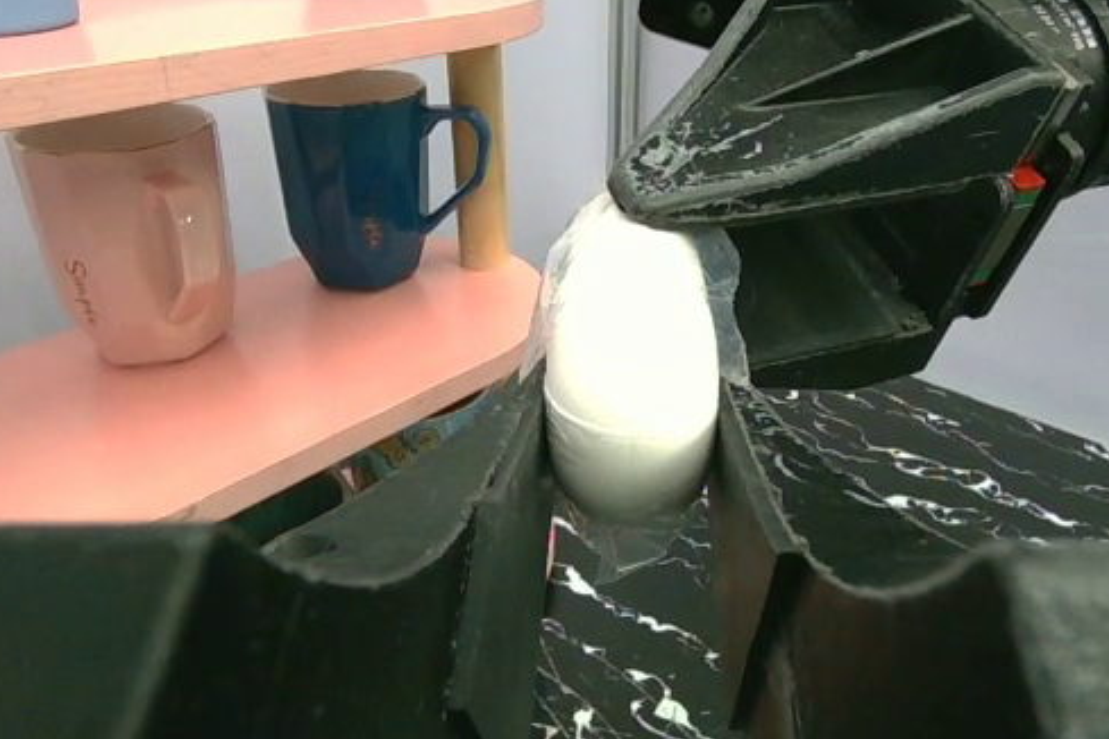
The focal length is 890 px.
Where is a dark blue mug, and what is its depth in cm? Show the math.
Pixel: (352, 130)
Opposite edges: (284, 194), (488, 160)
Size in pixels = √((488 - 284)² + (194 - 160)²) = 207 px
Actual size ≈ 10.6 cm
Distance = focal length × actual size / size in pixels = 890 × 10.6 / 207 = 45.6 cm
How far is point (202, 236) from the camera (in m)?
0.365
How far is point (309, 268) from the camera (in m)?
0.516
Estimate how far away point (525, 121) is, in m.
0.908
